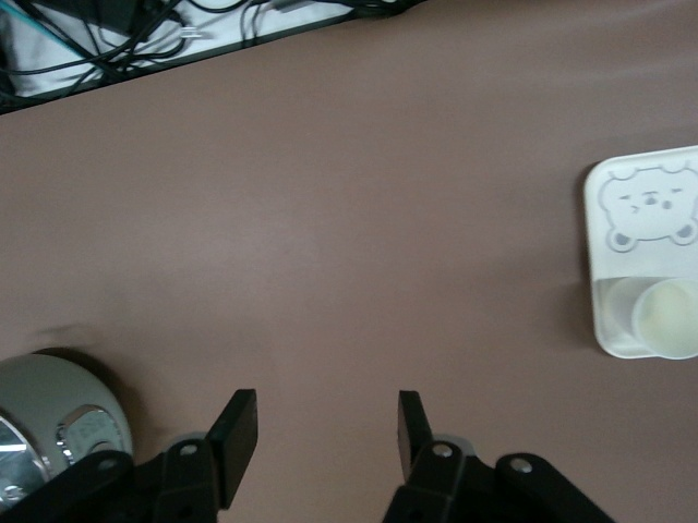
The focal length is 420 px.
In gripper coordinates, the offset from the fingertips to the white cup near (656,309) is 298 millimeters right, 0 millimeters up and 235 millimeters forward.
